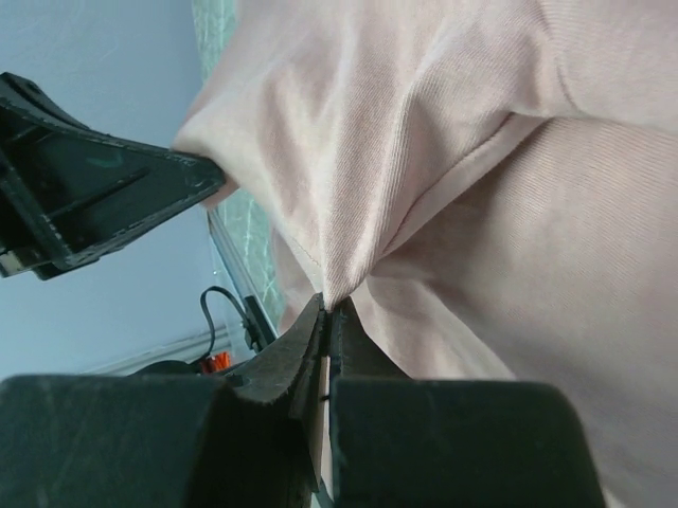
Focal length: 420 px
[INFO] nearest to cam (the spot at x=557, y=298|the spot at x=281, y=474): spot at x=281, y=474
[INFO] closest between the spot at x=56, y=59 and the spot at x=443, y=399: spot at x=443, y=399
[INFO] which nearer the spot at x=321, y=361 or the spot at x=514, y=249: spot at x=321, y=361
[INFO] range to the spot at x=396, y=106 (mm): 115
